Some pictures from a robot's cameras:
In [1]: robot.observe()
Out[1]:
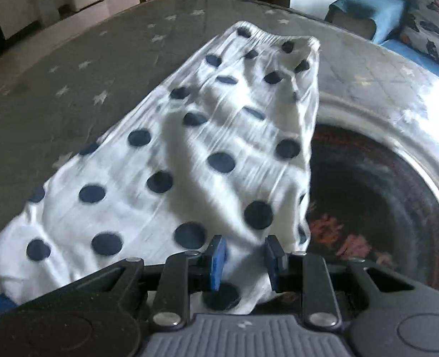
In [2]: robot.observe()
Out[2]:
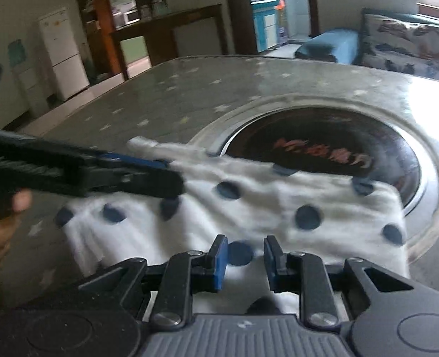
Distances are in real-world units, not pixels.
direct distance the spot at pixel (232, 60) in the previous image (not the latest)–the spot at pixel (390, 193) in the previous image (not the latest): 22.1 cm
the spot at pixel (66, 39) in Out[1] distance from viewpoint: 44.4 cm
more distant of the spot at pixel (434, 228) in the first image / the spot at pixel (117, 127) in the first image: the spot at pixel (117, 127) in the first image
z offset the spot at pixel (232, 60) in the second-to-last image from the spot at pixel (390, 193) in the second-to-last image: 9.7 cm
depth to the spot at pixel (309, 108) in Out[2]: 37.1 cm
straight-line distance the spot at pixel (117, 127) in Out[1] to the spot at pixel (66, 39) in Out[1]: 40.3 cm
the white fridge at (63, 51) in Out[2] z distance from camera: 321.0 cm
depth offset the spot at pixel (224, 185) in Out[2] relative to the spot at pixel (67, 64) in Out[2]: -312.2 cm
